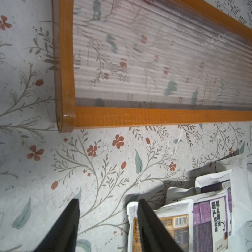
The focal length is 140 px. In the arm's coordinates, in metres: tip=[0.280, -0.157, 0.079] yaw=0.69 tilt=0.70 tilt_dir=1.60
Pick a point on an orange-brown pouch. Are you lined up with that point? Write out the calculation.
Orange-brown pouch: at (174, 227)
Going straight down, the gripper lands at: (79, 179)
Gap right in the picture ≈ 0.116 m
Gap up in the picture ≈ -0.063 m
Picture right, in the arm's axes = (cos(yaw), sin(yaw)) = (cos(0.69), sin(0.69)) = (0.771, 0.637)
Picture up, in the arm's axes = (-sin(yaw), cos(yaw)) = (-0.637, 0.771)
Move = gap right × picture right + gap up × picture up = 0.116 × (0.771, 0.637) + (-0.063) × (-0.637, 0.771) = (0.130, 0.025) m
New position = tip + move = (0.280, -0.157) + (0.130, 0.025) = (0.410, -0.132) m
Distance to move = √(0.130² + 0.025²) = 0.132 m
Lined up (within 0.02 m)? 0.132 ≥ 0.02, so no
